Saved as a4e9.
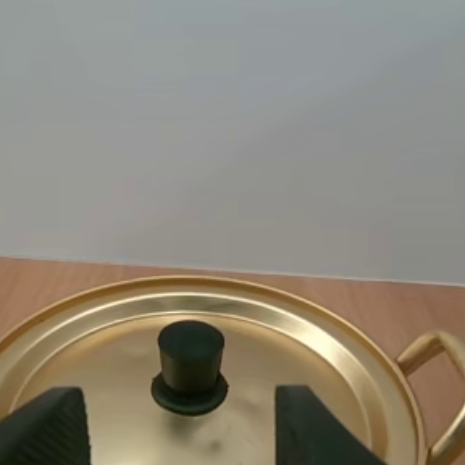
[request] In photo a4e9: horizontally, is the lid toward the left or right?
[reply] left
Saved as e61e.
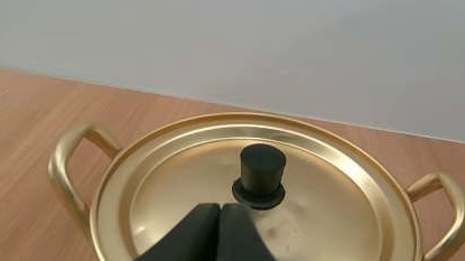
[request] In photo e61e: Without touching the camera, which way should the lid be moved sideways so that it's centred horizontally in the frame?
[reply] left
